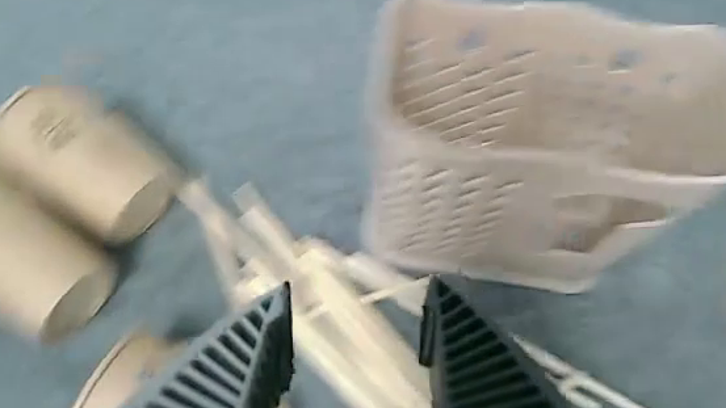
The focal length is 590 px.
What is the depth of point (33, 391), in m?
0.336
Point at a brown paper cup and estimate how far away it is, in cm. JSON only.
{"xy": [50, 139], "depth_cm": 32.9}
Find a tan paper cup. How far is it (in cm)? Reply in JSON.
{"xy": [138, 356], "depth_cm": 31.2}
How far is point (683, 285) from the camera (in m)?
0.351
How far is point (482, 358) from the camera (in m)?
0.106
